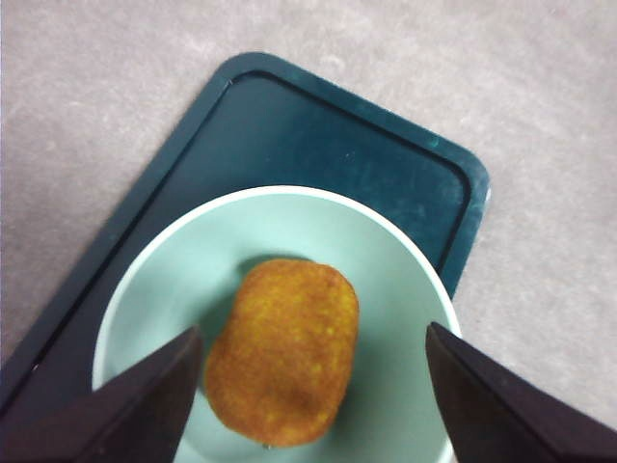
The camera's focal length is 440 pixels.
pixel (496, 48) ↔ pixel (415, 402) distance (cm): 23.1
pixel (223, 179) depth value (cm): 22.9
distant one of pixel (143, 220), pixel (496, 48): pixel (496, 48)
depth reading for pixel (185, 195) (cm): 22.4
